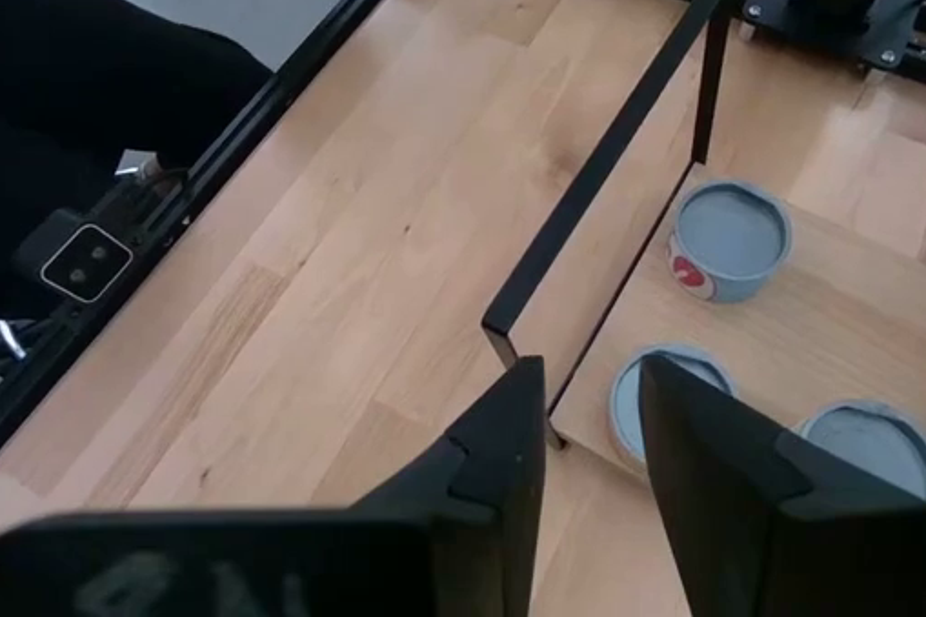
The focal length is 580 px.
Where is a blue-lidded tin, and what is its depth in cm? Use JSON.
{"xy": [732, 222], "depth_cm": 33.3}
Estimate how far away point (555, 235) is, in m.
0.21
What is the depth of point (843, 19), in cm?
44.6
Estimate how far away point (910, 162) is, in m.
0.42
